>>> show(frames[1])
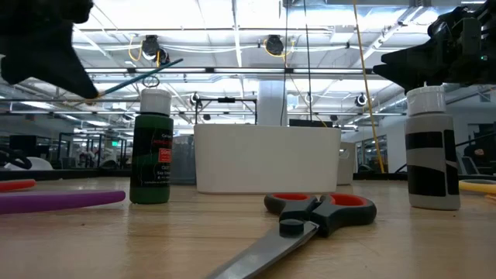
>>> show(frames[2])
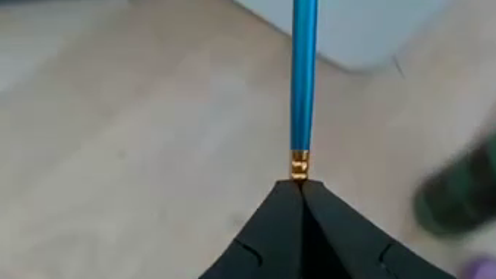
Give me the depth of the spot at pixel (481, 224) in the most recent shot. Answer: 20.8 cm.
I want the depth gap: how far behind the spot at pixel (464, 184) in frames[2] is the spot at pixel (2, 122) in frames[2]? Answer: 3.1 cm.
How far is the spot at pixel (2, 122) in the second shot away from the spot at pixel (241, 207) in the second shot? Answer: 12.3 cm.
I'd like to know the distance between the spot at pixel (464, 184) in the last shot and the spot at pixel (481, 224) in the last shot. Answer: 2.4 cm.
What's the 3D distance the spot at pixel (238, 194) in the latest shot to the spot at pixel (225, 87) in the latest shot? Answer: 6.0 cm.
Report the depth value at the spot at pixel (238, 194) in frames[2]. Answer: 23.5 cm.
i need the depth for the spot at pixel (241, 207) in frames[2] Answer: 23.3 cm.
